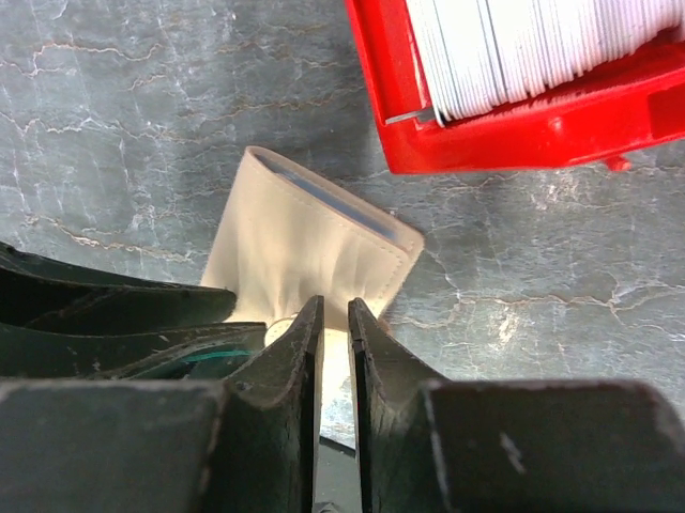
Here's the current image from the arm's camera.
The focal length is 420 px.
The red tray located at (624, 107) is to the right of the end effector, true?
Yes.
